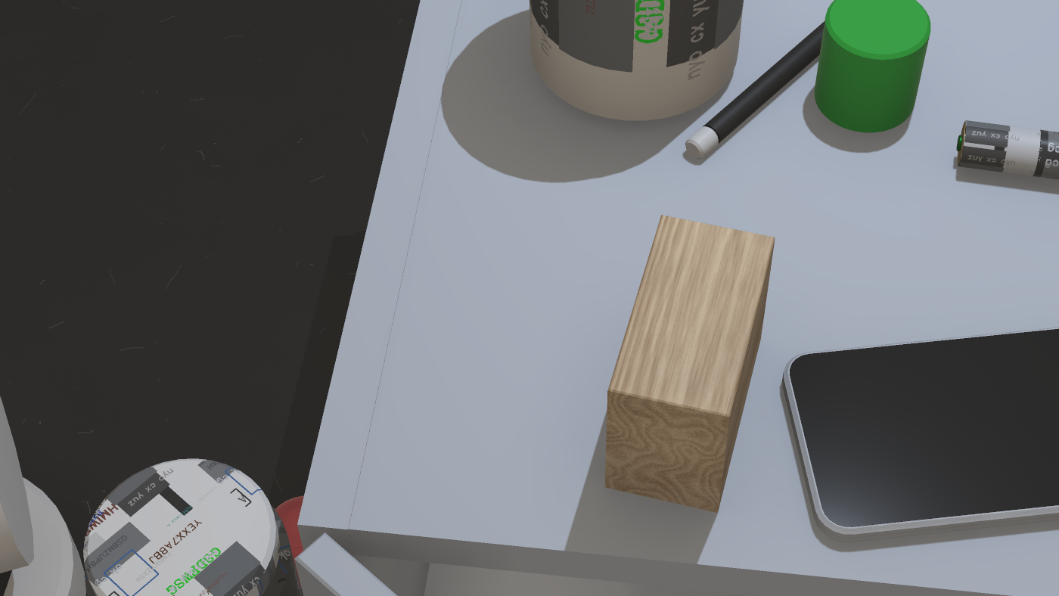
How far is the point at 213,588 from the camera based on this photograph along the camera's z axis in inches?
26.57

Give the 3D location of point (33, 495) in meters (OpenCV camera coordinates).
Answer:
(-0.230, 0.092, 0.834)

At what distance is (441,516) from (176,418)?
322 millimetres

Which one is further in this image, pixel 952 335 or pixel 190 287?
pixel 190 287

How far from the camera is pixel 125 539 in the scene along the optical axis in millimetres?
688

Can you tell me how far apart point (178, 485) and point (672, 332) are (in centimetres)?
22.6

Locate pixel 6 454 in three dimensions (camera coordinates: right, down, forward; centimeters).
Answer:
(-22.3, 6.7, 76.7)

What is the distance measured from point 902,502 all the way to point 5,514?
354mm

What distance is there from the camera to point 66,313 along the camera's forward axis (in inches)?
37.12

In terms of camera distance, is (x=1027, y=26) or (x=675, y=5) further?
(x=1027, y=26)

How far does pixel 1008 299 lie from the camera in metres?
0.67

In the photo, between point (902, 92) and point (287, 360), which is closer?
point (902, 92)

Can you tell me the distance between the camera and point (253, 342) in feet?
3.05

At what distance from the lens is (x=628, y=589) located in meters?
0.82

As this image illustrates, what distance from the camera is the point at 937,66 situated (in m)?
0.74

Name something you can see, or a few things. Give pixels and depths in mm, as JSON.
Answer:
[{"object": "cylinder", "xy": [871, 63], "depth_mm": 688}, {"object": "block", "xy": [687, 363], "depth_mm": 580}]

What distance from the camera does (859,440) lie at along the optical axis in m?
0.62

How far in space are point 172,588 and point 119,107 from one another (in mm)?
432
